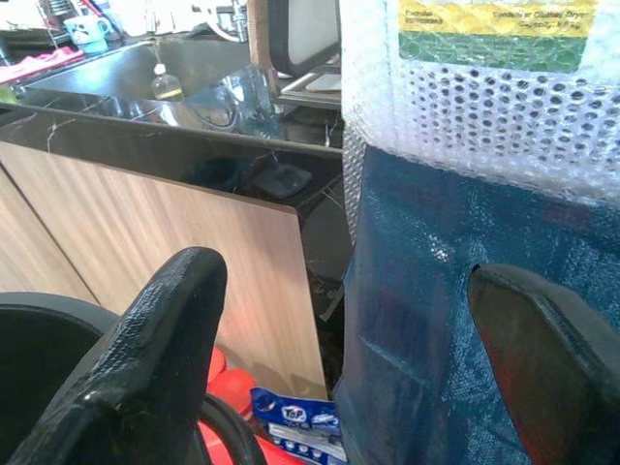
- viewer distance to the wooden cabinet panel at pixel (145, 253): 81 centimetres
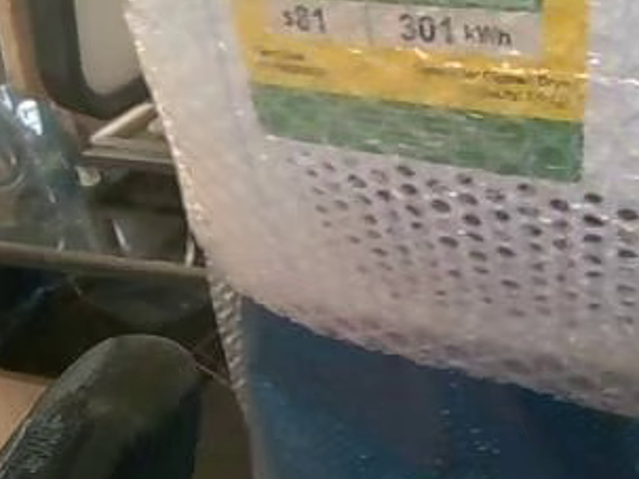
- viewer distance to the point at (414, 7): 17 centimetres
